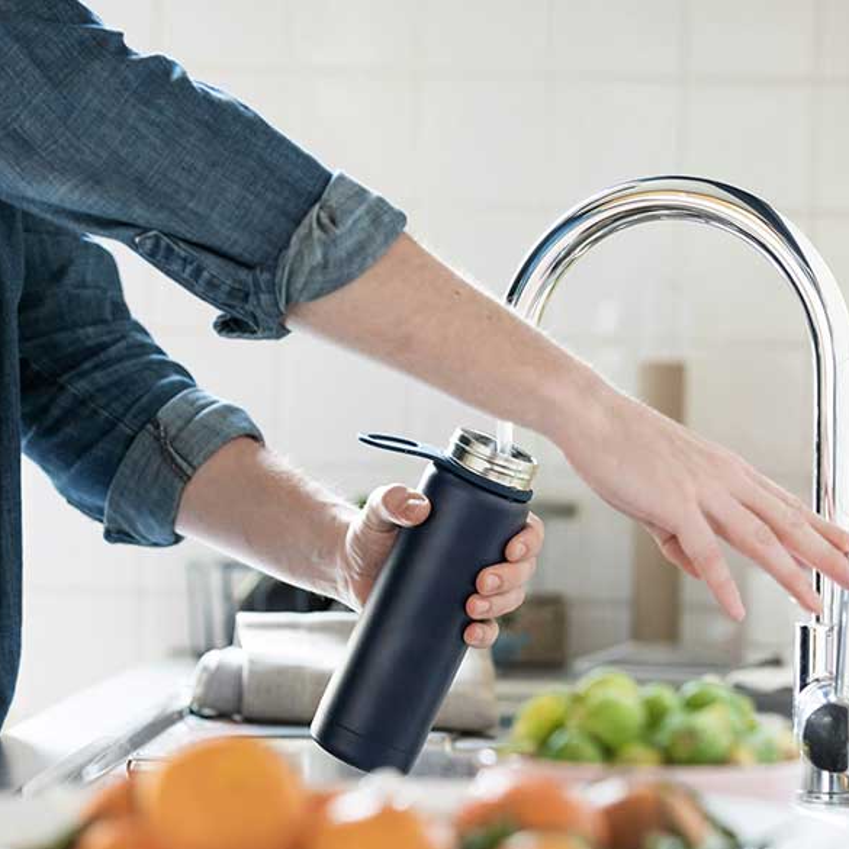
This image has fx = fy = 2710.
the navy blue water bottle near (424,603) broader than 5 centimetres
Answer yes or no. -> yes
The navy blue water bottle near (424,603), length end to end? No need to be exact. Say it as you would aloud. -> twenty-three centimetres
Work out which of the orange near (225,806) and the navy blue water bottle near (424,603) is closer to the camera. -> the orange
